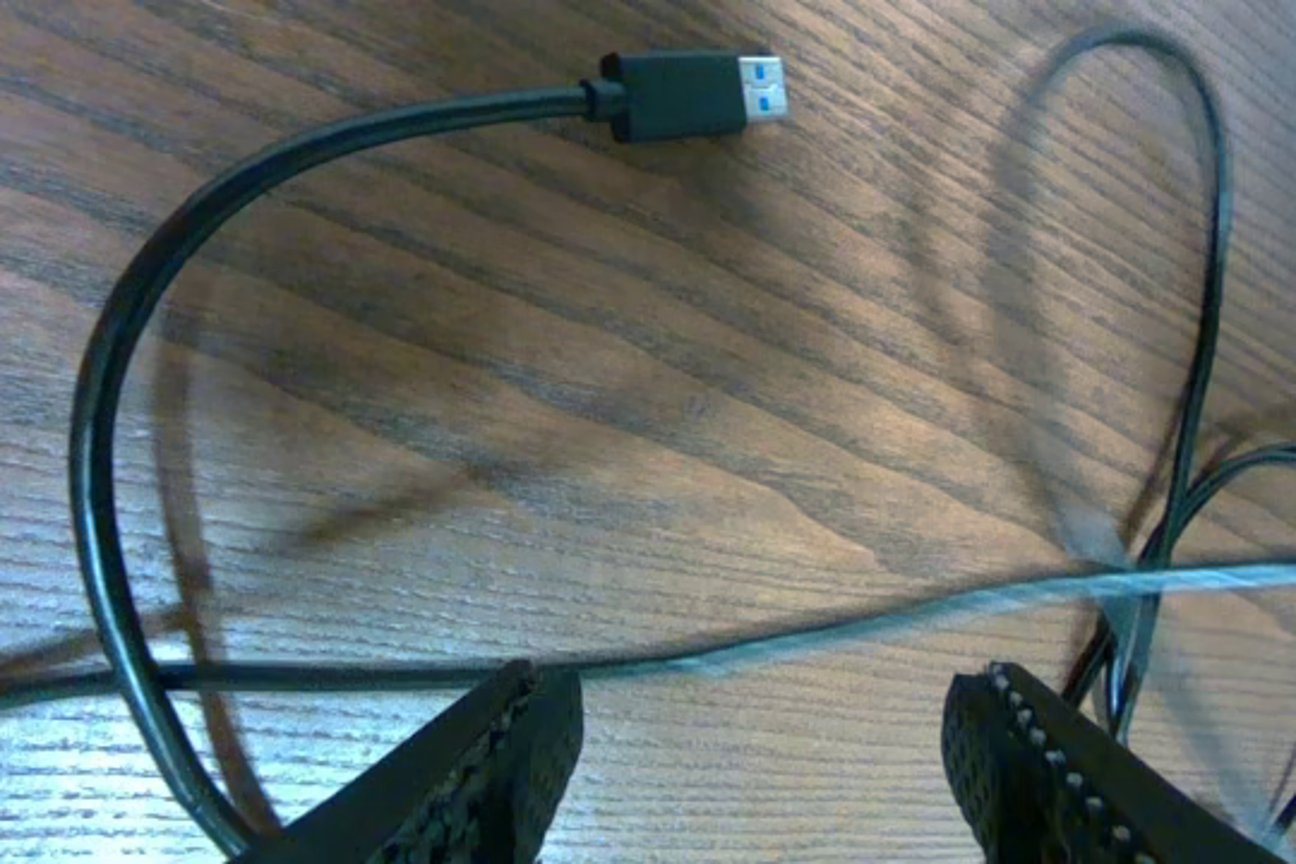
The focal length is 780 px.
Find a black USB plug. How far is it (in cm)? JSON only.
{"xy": [670, 94], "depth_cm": 14.5}
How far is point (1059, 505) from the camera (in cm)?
21.3
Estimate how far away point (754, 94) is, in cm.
15.6
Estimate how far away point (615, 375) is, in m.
0.15
